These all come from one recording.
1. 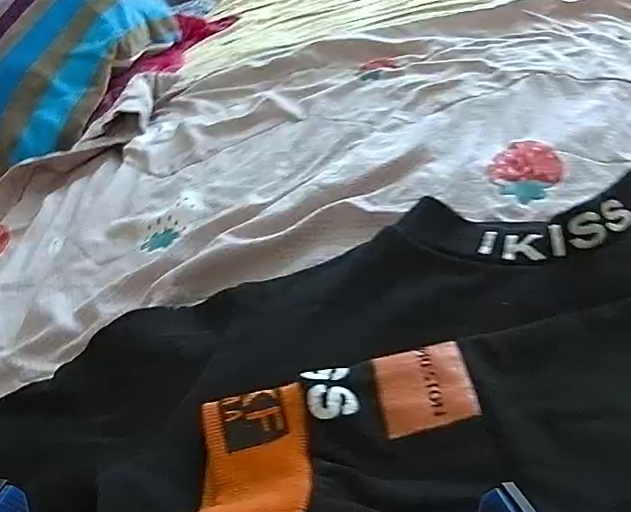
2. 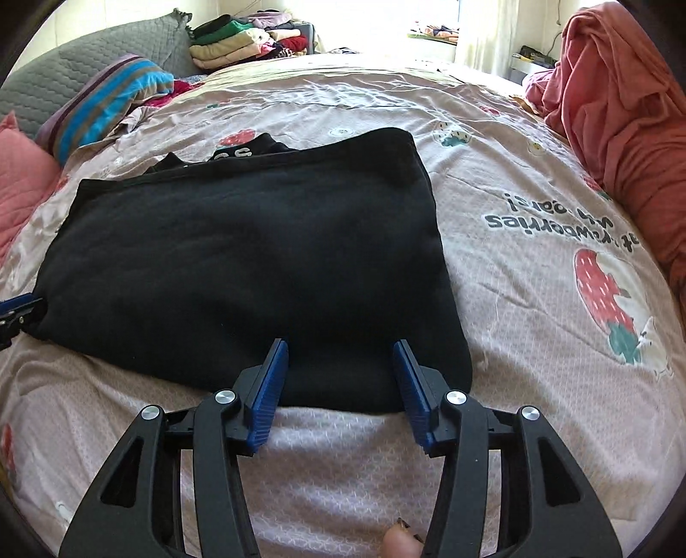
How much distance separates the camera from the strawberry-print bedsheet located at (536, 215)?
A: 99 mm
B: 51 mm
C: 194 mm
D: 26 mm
C
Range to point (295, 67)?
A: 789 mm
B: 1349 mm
A
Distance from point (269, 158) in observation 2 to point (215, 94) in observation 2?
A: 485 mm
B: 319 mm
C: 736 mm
A
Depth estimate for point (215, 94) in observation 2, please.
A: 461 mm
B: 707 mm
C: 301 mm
A
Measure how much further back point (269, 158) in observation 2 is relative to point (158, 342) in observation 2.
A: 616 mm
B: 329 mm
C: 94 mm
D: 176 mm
C
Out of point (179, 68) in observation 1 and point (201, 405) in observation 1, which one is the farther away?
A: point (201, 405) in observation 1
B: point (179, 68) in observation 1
B
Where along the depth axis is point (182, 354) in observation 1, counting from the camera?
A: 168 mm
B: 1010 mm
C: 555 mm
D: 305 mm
D
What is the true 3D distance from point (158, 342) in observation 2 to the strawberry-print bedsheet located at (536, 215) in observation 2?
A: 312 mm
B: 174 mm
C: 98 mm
A
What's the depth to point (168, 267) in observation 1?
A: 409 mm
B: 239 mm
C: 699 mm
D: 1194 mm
A
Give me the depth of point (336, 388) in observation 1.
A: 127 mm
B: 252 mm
B
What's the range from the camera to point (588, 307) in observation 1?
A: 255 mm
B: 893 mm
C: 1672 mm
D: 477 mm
A
